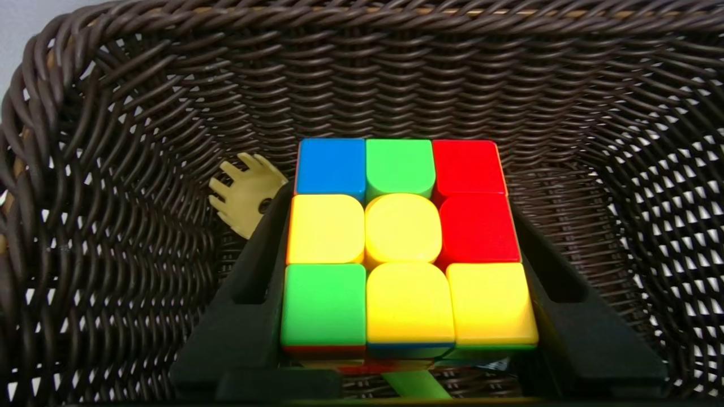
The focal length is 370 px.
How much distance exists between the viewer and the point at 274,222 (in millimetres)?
105

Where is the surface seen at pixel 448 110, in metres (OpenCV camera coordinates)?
(0.043, -0.047, 0.180)

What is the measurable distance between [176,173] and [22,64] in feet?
0.216

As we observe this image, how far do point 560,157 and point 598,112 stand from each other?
1.49 inches

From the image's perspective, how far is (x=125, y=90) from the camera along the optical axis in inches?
5.38

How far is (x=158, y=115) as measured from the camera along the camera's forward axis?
15.4 centimetres

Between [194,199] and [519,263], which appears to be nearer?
[519,263]

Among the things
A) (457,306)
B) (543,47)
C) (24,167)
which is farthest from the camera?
(543,47)

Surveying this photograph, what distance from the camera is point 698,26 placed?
14.9 centimetres

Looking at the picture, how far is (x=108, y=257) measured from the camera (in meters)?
0.126

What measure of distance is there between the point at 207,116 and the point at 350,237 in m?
0.115

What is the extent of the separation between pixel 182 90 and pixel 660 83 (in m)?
0.221

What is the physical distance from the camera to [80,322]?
11.2cm

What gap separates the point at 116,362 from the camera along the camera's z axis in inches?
4.85

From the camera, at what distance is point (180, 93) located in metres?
0.153

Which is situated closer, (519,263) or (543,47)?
(519,263)

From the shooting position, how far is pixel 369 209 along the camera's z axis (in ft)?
0.316

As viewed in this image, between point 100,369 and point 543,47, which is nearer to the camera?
point 100,369

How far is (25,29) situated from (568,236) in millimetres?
373

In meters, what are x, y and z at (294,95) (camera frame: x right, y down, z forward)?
(-0.030, -0.050, 0.165)

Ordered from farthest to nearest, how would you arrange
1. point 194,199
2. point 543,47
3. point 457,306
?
point 194,199
point 543,47
point 457,306

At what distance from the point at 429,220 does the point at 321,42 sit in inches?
3.64

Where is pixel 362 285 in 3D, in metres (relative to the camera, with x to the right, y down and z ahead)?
(0.000, 0.019, 0.085)
